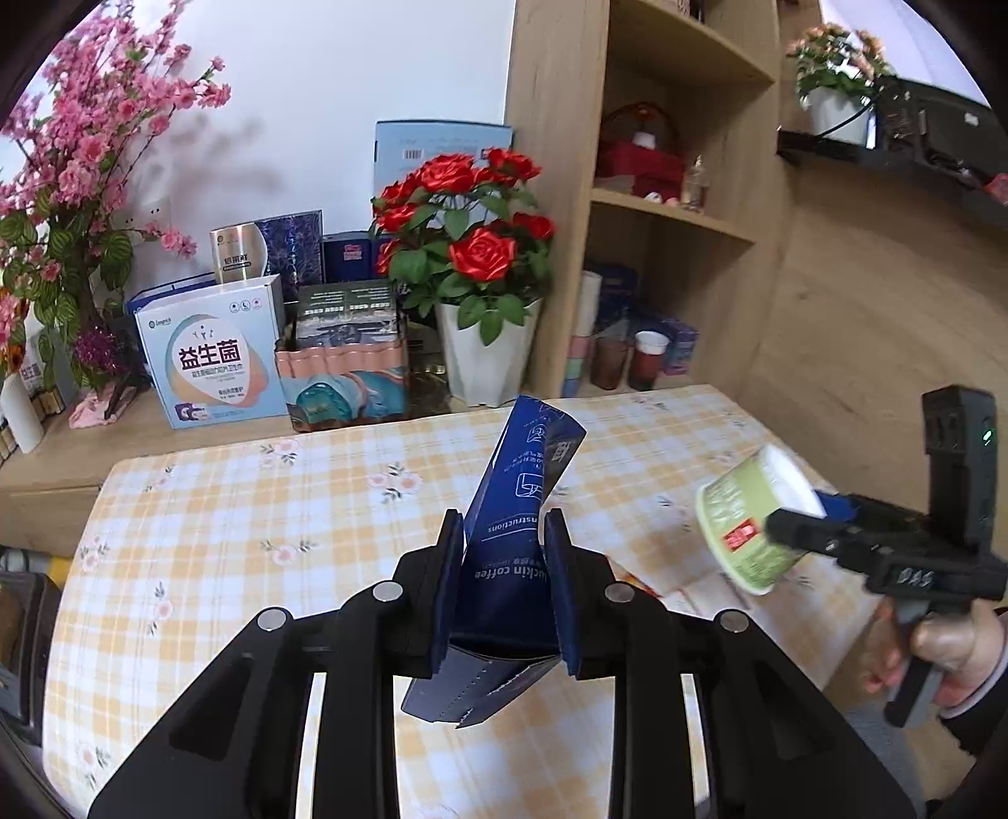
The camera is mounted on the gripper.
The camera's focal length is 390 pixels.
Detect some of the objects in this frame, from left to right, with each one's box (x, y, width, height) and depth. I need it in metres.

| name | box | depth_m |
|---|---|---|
| light blue box | [136, 275, 151, 154] | 0.494 |
| dark blue patterned box | [211, 210, 112, 92] | 0.555 |
| red rose potted plant | [372, 149, 182, 257] | 0.449 |
| light blue box | [374, 120, 139, 76] | 0.584 |
| red basket | [596, 102, 89, 99] | 0.642 |
| clear glass bottle | [680, 156, 29, 56] | 0.587 |

